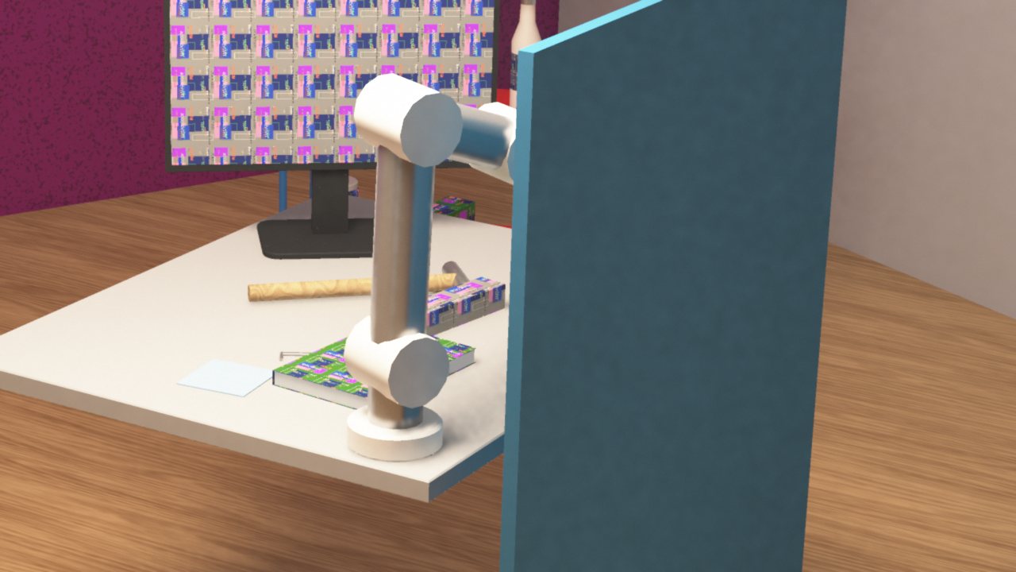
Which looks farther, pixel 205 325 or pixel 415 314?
pixel 205 325

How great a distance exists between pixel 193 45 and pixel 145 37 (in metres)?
2.62

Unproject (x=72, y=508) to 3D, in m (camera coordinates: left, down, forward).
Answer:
(0.801, 0.408, 4.712)

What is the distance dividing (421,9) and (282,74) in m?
0.23

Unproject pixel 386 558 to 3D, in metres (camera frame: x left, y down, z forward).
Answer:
(0.216, 0.484, 4.554)

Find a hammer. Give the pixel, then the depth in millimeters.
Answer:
(345, 286), 3729 millimeters

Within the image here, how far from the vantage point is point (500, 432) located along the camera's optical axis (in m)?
3.28

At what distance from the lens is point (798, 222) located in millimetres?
3697

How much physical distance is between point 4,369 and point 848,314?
9.280 feet

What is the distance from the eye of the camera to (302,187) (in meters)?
6.63

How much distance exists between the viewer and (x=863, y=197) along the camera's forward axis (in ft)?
20.41

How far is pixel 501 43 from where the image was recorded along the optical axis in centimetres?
705.1

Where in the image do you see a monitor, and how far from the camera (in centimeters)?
[308, 91], 389.3 centimeters

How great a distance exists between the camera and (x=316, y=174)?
12.957ft

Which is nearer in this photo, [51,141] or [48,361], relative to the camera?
[48,361]

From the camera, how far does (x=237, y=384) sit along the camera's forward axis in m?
3.40

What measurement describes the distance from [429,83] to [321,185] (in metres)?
0.23

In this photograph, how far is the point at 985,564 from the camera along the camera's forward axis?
4.62m
